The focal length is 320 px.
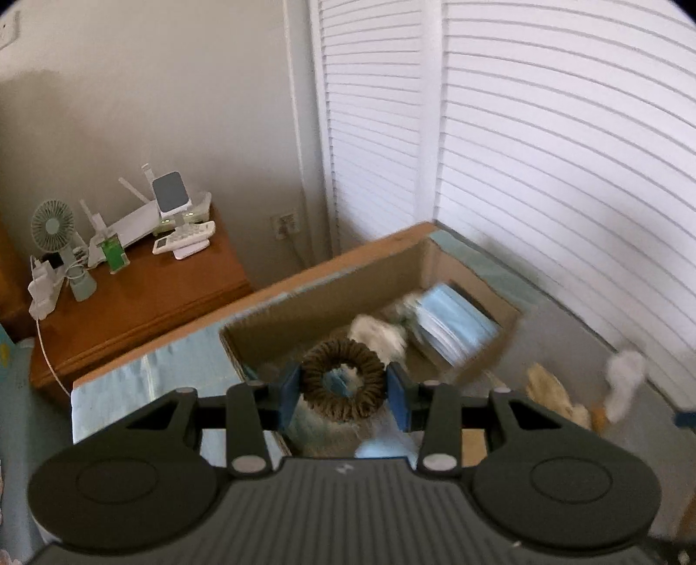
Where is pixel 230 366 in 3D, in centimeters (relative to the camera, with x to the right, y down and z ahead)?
(-11.7, 7.6, 31.2)

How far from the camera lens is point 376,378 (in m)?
0.14

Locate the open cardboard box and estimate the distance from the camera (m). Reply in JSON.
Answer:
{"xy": [331, 299], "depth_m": 0.304}

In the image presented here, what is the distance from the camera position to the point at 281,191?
89.3 cm

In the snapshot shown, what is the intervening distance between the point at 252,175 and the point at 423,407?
843 millimetres

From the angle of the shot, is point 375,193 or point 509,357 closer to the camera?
point 509,357

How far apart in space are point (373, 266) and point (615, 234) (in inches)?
10.65

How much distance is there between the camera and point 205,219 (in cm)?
65.3

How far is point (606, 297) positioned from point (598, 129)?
0.621ft

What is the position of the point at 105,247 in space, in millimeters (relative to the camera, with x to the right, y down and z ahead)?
(-467, -88, 505)

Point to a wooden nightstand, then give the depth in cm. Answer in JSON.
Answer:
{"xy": [144, 295], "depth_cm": 49.2}

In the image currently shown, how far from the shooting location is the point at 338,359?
0.15 metres

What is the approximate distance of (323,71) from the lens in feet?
2.19

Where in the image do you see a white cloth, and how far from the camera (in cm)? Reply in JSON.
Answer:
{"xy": [379, 335], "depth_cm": 27.6}

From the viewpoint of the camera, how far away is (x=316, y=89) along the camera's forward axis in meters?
0.73

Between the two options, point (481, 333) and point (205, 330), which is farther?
point (205, 330)

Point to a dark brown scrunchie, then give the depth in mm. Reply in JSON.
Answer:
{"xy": [370, 393], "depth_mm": 137}

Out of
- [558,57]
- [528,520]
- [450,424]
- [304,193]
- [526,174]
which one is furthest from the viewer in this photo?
[304,193]

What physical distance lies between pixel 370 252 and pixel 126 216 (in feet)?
2.12

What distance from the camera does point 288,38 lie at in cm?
61.9

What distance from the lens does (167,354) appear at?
0.32m
